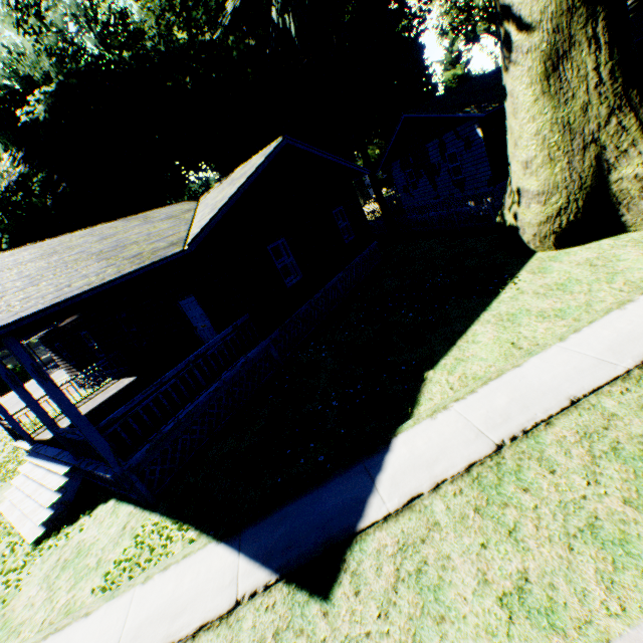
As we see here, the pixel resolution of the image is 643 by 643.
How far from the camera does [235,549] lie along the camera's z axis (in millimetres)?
4836

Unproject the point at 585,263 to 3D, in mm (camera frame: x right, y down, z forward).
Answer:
(6530, -1430, 7961)

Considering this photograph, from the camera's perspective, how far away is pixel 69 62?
19.2m

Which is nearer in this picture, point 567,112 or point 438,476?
point 438,476

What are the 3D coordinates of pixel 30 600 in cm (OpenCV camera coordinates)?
(-536, 514, 593)

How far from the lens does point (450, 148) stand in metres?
18.2

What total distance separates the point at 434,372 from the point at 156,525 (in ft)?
20.6

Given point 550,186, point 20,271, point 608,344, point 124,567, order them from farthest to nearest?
point 550,186 → point 20,271 → point 124,567 → point 608,344

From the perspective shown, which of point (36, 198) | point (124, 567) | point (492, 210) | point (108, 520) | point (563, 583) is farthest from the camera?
point (36, 198)

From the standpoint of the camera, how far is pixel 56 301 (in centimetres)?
575

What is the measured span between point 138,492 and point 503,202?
13460 mm

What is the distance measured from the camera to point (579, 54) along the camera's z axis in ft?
24.9

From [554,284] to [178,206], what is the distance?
13553 millimetres

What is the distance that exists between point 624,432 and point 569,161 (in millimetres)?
7603

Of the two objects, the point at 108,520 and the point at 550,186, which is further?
the point at 550,186

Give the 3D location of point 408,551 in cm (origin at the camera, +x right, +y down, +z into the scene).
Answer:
(101, 267, 375)

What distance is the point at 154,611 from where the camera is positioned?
450cm

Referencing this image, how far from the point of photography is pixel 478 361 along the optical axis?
6414mm

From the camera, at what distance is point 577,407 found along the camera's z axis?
4441mm

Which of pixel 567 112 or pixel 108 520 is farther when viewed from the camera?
pixel 567 112

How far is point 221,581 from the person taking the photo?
4.46 meters

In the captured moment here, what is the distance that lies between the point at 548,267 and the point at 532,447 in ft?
20.7

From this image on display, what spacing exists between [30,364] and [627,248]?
13.0 meters
